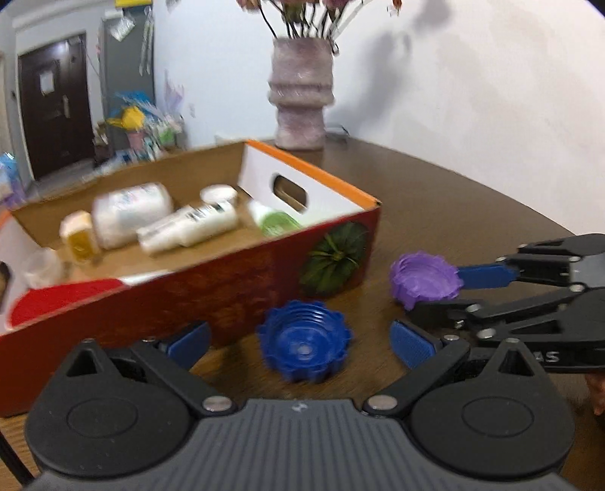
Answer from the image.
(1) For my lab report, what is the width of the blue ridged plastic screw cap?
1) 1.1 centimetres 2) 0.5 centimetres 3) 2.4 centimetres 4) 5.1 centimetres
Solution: 4
